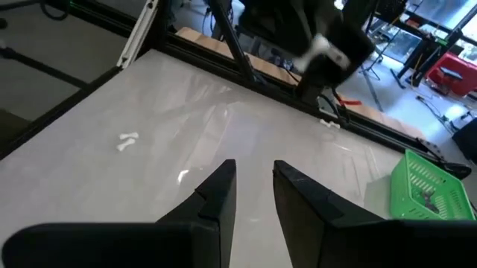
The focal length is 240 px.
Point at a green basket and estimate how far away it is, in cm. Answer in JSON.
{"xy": [428, 189], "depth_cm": 47.4}
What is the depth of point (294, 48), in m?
0.162
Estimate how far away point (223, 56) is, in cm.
57.8
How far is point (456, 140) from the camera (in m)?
2.910
